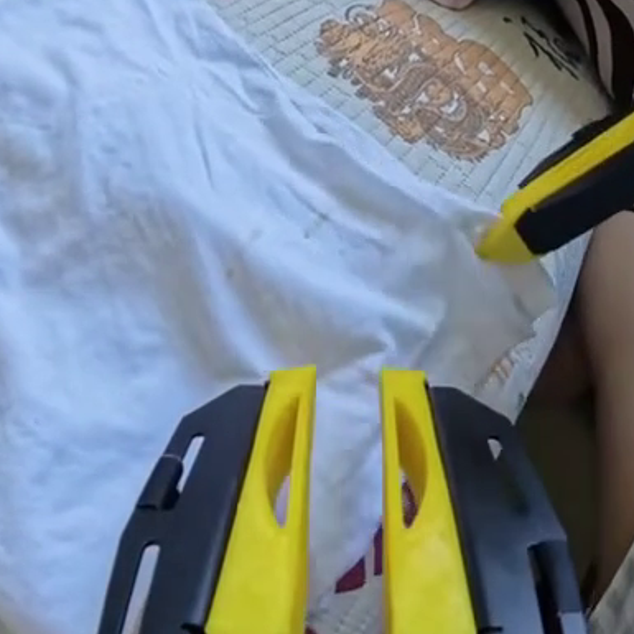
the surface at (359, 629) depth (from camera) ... 22.9 centimeters.
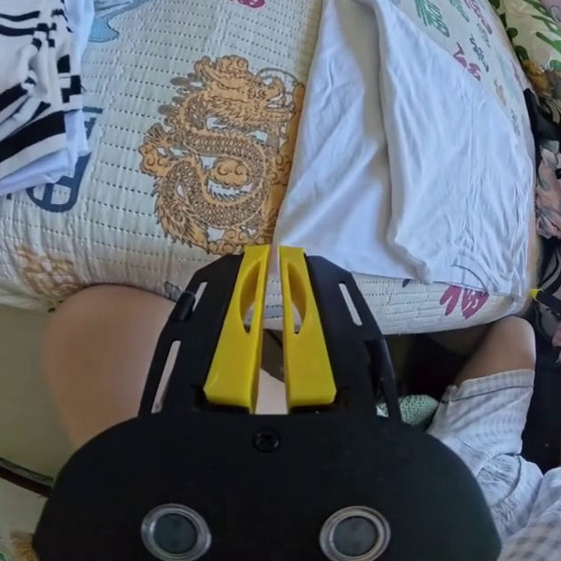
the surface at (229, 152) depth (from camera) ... 19.9 centimeters.
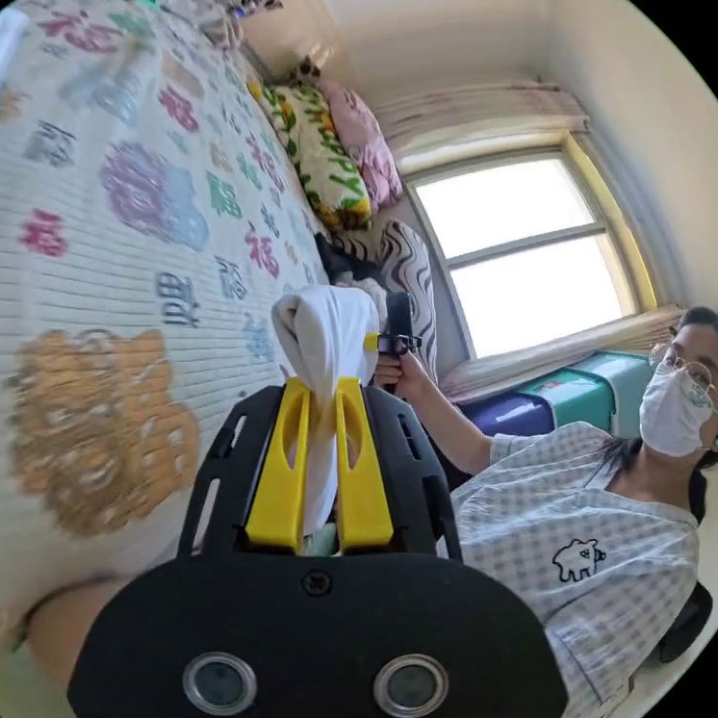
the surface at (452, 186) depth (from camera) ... 205.9 centimeters.
